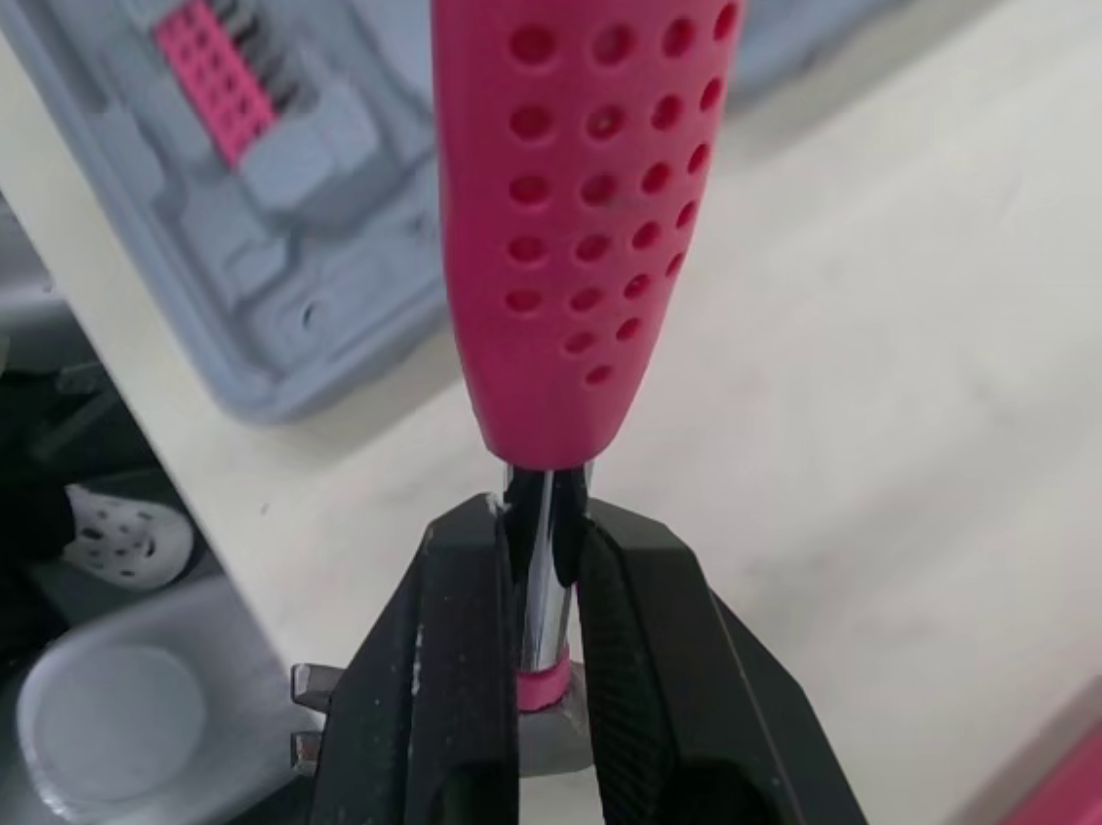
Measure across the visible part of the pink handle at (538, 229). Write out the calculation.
True size ≈ 2.1 cm
Opposite edges: (445, 229), (691, 229)
Size in the image = 691 - 445 = 246 px
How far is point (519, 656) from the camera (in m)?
0.103
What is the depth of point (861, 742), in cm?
15.9
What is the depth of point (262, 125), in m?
0.188
